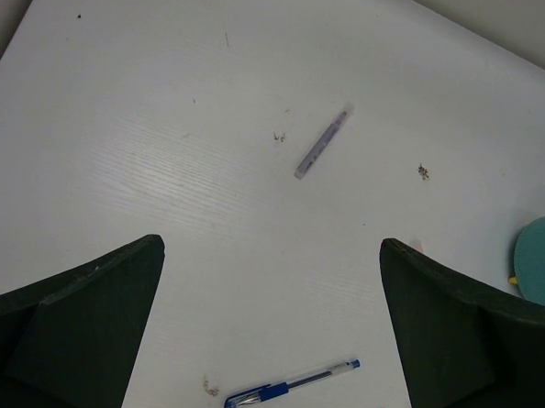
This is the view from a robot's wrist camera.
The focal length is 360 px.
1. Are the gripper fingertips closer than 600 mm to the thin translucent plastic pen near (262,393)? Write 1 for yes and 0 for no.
1
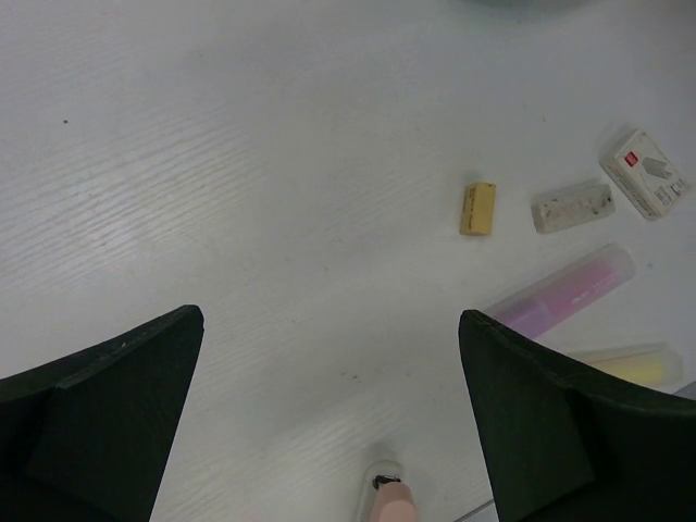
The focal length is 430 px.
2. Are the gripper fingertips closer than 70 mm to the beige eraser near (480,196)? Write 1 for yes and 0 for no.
0
